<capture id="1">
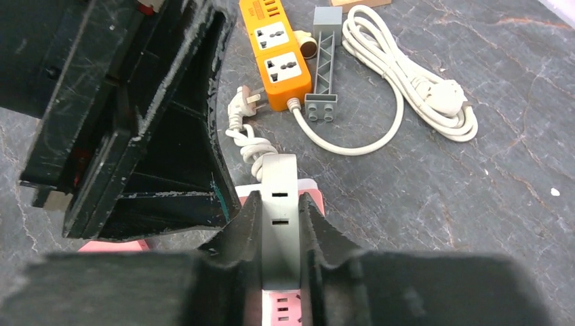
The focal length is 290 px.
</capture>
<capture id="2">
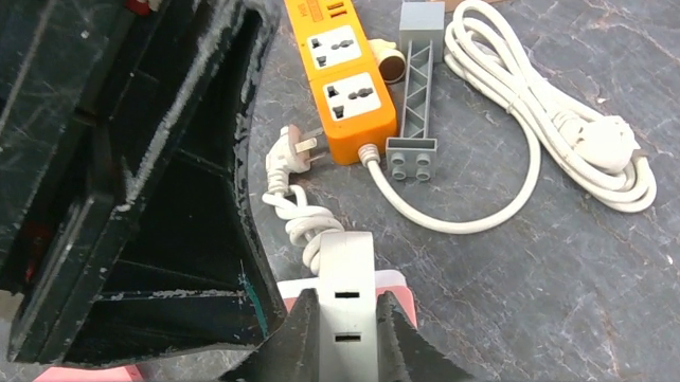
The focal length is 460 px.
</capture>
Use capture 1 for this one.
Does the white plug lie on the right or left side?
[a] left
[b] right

[b]

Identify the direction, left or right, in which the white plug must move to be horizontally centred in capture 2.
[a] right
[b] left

[b]

